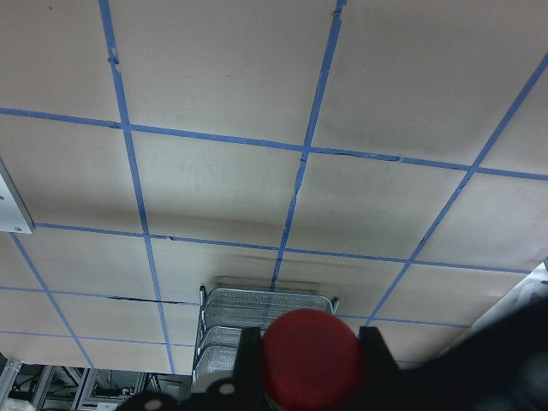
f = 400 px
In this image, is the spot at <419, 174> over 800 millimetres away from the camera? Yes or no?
no
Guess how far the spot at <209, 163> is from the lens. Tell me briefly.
It's roughly 538 millimetres from the lens.
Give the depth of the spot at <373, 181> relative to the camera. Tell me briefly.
The depth is 550 millimetres.
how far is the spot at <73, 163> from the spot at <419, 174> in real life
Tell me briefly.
Best guess: 465 millimetres.
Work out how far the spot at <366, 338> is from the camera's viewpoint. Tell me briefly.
Its depth is about 140 millimetres.
